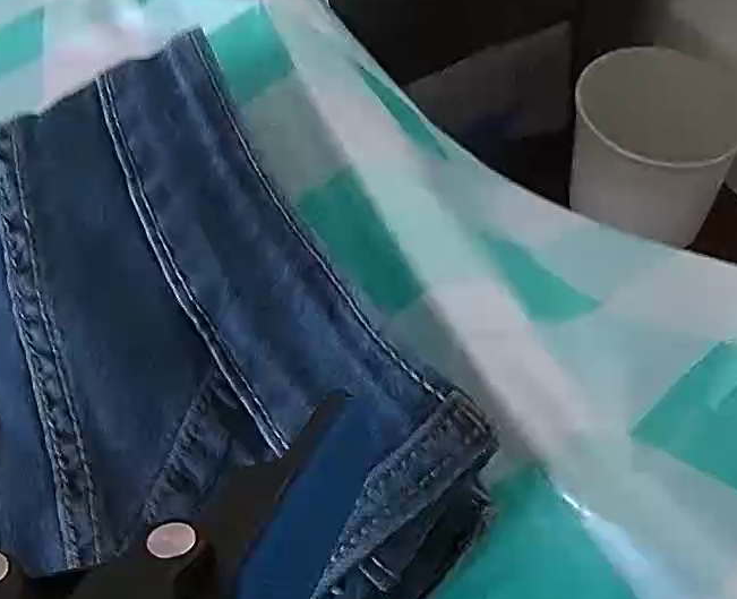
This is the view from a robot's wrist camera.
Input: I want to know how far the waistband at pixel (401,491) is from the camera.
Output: 144 mm.
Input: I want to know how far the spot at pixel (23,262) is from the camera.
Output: 195 mm.
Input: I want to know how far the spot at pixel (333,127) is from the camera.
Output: 243 mm.
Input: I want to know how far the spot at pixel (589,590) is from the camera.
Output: 154 mm.
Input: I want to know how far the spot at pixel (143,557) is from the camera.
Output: 81 mm.
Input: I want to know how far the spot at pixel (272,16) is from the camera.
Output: 287 mm.
